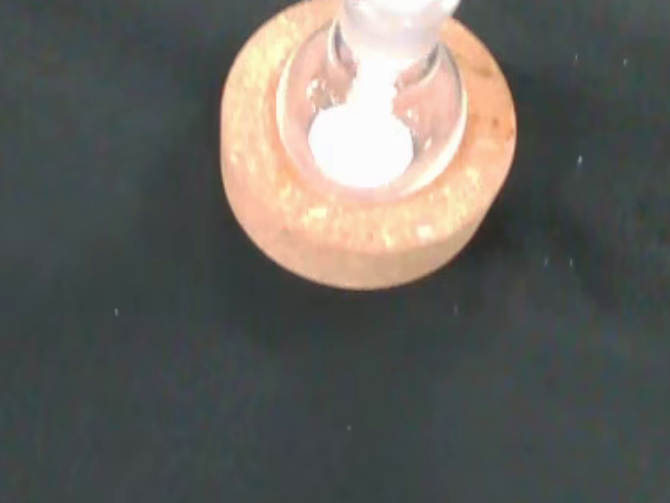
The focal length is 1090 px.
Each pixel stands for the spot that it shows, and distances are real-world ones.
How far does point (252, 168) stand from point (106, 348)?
0.203 feet

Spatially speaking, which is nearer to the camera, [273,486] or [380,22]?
[380,22]

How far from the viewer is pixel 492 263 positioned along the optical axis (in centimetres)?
31.0

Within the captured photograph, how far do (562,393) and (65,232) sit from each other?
0.469 feet

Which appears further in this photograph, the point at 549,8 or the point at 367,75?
the point at 549,8

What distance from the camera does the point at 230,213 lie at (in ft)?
1.006

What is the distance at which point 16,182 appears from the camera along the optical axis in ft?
0.994

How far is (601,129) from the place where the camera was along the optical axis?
13.02 inches

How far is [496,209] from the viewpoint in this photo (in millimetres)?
317

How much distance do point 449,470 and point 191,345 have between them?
0.076 m

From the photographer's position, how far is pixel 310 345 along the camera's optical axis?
11.59 inches

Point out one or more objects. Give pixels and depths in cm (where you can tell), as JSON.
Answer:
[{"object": "cork ring", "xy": [321, 232]}, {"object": "flask", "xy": [366, 127], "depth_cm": 28.2}]

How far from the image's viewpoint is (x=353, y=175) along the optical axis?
0.935 ft

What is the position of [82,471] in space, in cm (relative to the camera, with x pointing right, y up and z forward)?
(-6.4, -5.6, 27.4)

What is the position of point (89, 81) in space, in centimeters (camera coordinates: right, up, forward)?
(-7.2, 5.0, 31.8)

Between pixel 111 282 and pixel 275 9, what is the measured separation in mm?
101

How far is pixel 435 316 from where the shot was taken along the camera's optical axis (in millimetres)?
302

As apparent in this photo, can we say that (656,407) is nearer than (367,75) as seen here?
No
